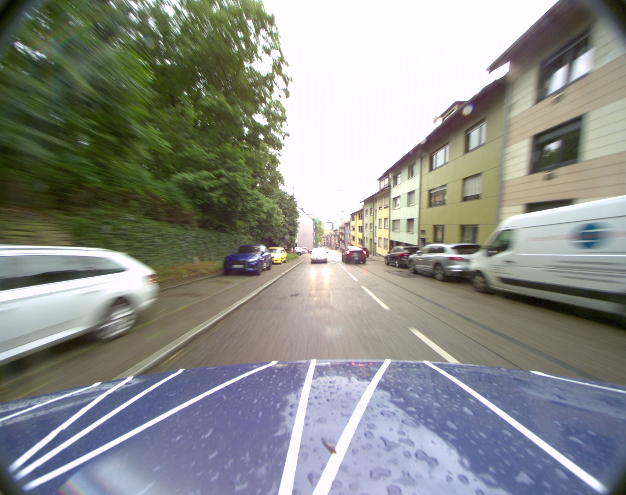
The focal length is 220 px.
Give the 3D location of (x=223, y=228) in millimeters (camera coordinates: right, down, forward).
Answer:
(-6608, -1580, 16028)

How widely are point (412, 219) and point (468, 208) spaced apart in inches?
337

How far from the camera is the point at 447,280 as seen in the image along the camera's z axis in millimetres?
9317

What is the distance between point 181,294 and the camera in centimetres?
760

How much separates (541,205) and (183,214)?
589 inches

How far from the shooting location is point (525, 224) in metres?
5.62

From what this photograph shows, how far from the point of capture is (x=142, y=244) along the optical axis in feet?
26.9

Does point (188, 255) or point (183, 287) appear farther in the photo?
point (188, 255)

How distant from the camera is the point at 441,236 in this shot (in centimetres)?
1687

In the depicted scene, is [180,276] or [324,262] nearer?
[180,276]

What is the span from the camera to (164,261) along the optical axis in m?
9.40

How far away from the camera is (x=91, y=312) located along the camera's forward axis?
3.18 m

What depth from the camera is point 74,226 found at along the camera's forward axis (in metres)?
6.03

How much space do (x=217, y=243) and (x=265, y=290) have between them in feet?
23.4

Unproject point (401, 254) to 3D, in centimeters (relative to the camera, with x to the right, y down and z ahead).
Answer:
(623, 29, 1563)

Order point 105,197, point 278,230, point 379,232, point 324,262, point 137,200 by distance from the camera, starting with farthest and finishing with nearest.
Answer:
1. point 379,232
2. point 278,230
3. point 324,262
4. point 137,200
5. point 105,197

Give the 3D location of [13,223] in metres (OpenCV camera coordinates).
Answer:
(-6.78, -0.59, 4.95)

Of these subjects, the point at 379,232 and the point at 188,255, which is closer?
the point at 188,255

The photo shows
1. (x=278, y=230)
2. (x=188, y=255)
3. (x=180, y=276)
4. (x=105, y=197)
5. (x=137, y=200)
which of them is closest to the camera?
(x=105, y=197)

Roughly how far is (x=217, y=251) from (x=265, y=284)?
6195mm

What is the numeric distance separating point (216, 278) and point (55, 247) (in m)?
5.71

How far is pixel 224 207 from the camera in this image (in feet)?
43.8

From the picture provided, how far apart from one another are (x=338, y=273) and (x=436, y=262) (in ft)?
17.8
